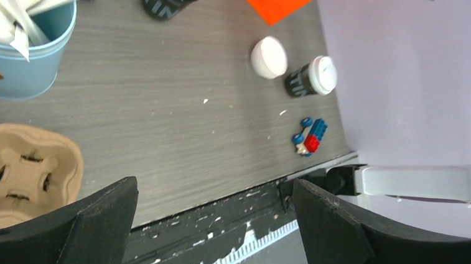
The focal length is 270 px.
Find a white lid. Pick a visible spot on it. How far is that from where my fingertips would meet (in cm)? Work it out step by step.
Where the fingertips would meet: at (214, 183), depth ≈ 14.9 cm
White lid: at (322, 69), depth ≈ 61.0 cm
Forward = object depth − fingertip depth = 61.0 − 14.9 = 46.1 cm
Right of the fingertips ≈ 23.9 cm
Down from the fingertips ≈ -20.3 cm
Distance = √(forward² + right² + down²) = √(46.1² + 23.9² + (-20.3)²) = 55.8 cm
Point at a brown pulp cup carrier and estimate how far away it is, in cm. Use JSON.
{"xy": [20, 161], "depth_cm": 30.6}
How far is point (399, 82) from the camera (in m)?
0.738
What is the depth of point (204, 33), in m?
0.549
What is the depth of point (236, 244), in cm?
53.0
